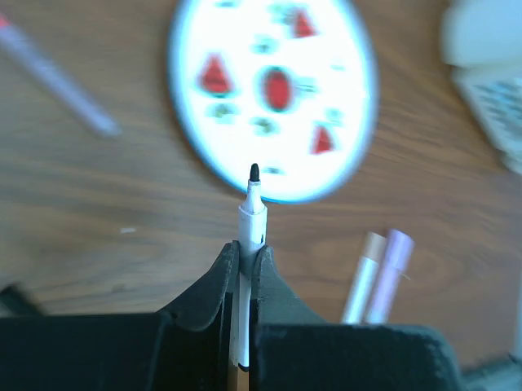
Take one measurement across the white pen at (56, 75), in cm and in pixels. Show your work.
Physical span ≈ 1.4 cm
Opposite edges: (47, 86), (62, 70)
Apparent span = √((62 − 47)² + (86 − 70)²) = 22 px
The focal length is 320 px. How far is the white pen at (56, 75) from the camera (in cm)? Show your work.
Distance = focal length × physical span ÷ apparent span = 320 × 1.4 ÷ 22 = 20.4 cm
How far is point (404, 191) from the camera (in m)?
0.40
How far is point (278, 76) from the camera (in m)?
0.28
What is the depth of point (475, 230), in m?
0.52
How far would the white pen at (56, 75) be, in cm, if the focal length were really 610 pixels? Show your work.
Distance = focal length × physical span ÷ apparent span = 610 × 1.4 ÷ 22 = 38.8 cm
